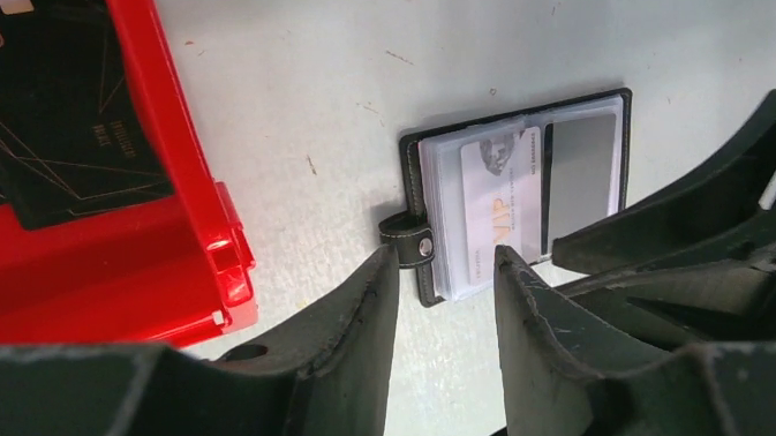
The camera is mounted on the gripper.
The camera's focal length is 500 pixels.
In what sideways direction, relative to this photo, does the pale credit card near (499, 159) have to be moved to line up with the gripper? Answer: Left.
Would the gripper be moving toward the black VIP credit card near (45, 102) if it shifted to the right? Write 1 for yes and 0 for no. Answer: 0
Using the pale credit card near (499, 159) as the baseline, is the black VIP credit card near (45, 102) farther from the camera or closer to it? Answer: Closer.
